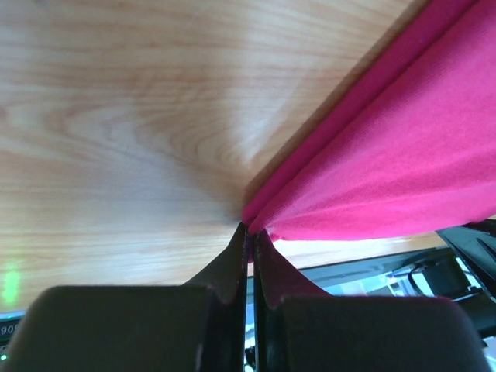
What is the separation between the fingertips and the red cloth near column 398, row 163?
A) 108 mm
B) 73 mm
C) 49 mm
B) 73 mm
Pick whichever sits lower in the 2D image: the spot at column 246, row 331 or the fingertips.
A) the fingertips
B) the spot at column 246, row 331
B) the spot at column 246, row 331
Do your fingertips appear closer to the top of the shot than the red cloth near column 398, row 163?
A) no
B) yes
A) no
